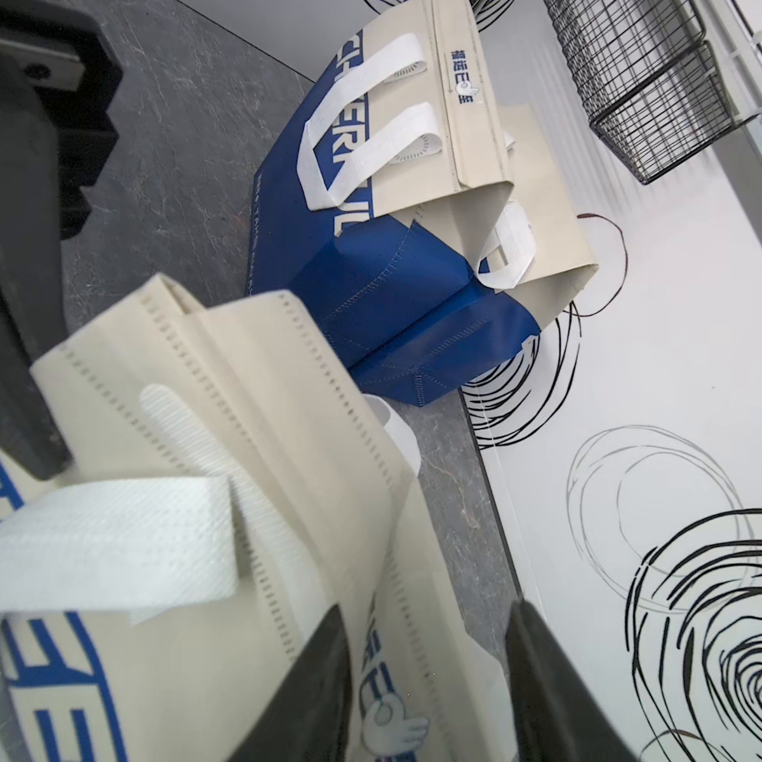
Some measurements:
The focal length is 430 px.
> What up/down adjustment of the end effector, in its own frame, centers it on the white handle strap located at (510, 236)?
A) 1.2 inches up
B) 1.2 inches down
A
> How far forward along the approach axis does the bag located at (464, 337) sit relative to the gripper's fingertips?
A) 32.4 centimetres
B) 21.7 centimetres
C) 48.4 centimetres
A
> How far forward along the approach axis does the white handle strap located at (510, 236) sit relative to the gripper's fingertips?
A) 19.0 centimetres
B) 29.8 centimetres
B
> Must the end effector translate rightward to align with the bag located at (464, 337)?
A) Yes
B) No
A
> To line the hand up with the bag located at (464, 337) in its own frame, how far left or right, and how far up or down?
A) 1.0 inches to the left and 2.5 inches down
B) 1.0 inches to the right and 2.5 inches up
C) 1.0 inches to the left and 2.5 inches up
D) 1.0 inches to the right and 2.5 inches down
D
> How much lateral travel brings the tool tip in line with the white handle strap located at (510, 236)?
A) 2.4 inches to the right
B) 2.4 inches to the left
A
